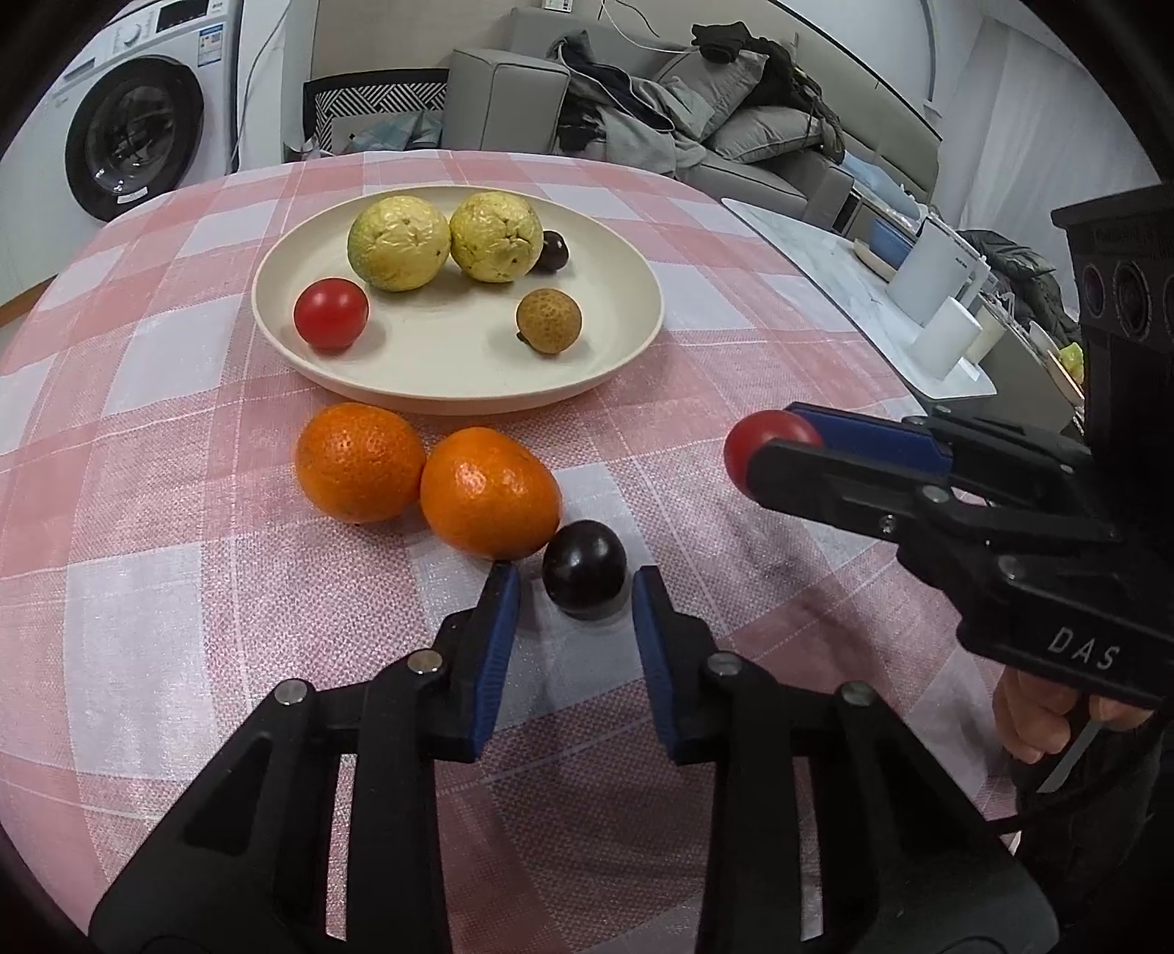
- farther from camera (the red tomato at 332,310 vs the white kettle at 931,273): the white kettle
- breadth of the small dark fruit at 585,564: 2.3 centimeters
